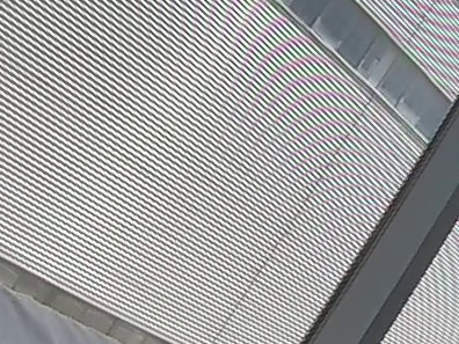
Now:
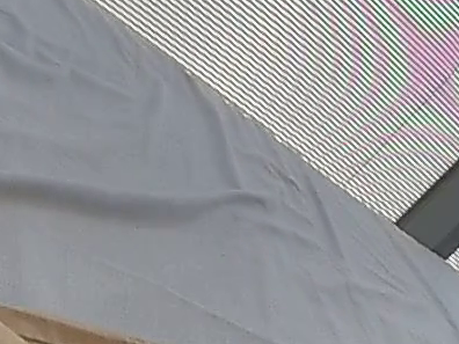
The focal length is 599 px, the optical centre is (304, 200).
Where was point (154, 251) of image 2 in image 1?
out of view
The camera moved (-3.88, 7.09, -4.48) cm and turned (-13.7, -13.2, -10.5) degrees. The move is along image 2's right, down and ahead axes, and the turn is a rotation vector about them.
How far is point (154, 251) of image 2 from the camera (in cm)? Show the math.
Same point in image 1: out of view, so can't triangulate
Depth by eye ≈ 51.6 cm
